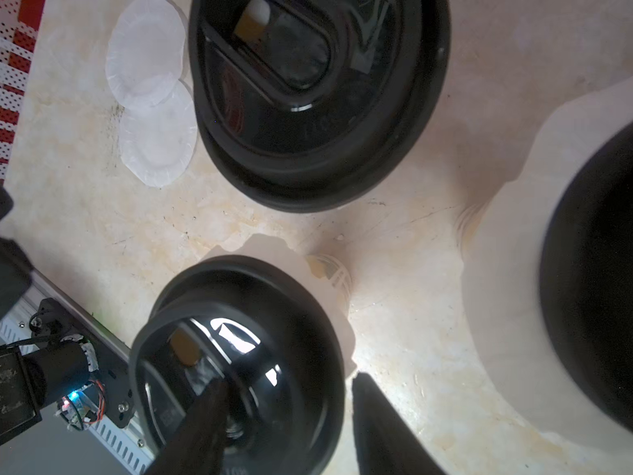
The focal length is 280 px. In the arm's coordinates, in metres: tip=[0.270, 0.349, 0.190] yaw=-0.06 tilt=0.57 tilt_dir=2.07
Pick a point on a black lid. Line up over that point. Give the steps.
Black lid: pixel (316, 100)
Spot straight below the gripper: (289, 399)
Error right in the image ≈ 0.011 m
Error up in the image ≈ 0.091 m
Image right, in the arm's axes = (cos(yaw), sin(yaw)) = (cos(-0.06), sin(-0.06)) = (0.998, -0.060)
Image up, in the arm's axes = (-sin(yaw), cos(yaw)) = (0.060, 0.998)
Move = error right × image right + error up × image up = 0.011 × (0.998, -0.060) + 0.091 × (0.060, 0.998) = (0.016, 0.090) m
New position = tip + move = (0.270, 0.349) + (0.016, 0.090) = (0.286, 0.439) m
Distance to move = √(0.016² + 0.090²) = 0.091 m
Lined up before the move (within 0.02 m)? 0.091 ≥ 0.02, so no
